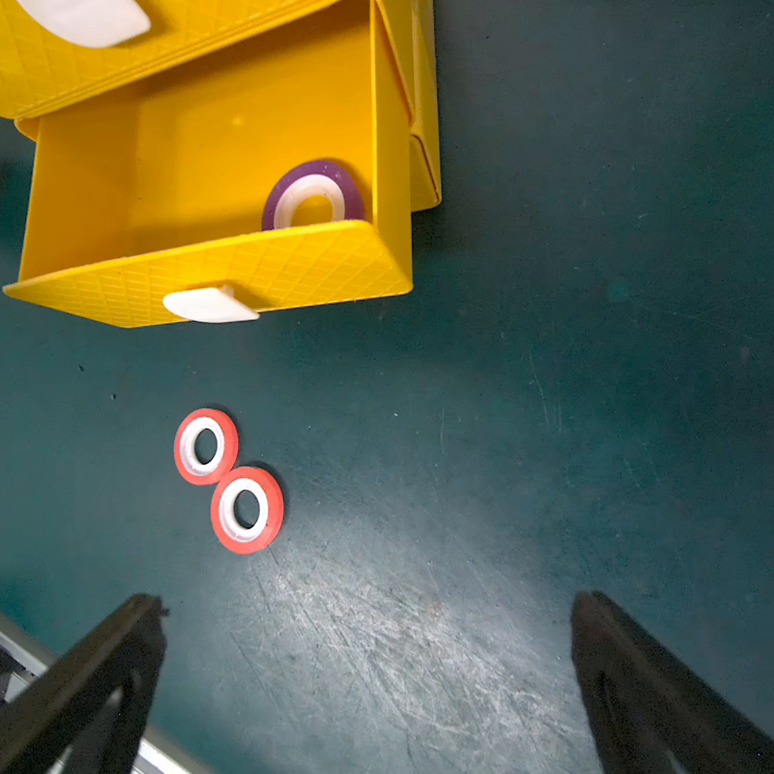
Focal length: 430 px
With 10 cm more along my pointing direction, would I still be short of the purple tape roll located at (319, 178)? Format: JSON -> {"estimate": true}
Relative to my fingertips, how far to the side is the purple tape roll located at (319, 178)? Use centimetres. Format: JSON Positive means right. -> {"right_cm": -1.9}
